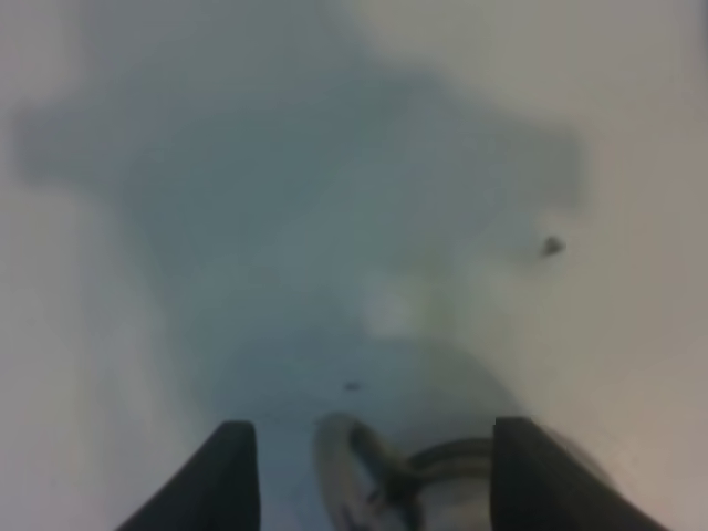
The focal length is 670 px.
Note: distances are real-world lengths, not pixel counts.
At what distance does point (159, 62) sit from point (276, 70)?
4.5 cm

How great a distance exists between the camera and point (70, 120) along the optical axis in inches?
10.20

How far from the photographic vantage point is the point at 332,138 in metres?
0.242

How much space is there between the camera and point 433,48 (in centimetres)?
23.3

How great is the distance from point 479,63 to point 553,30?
0.084 ft

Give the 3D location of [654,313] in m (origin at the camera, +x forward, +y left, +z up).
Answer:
(0.229, -0.102, -0.017)

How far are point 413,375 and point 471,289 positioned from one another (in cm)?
3.8

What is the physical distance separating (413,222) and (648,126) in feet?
0.273

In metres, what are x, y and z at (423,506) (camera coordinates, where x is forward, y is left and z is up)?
(0.248, -0.026, -0.089)

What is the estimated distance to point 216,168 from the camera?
25.2 cm

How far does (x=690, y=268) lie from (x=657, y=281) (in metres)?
0.011

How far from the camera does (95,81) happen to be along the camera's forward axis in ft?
0.838

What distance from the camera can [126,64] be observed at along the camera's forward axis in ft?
0.830

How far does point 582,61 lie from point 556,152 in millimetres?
30

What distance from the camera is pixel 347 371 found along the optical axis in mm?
250

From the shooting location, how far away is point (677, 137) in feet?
0.728

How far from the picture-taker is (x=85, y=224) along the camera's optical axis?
0.263 metres

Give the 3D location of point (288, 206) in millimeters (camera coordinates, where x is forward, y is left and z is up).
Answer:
(248, 24, 21)
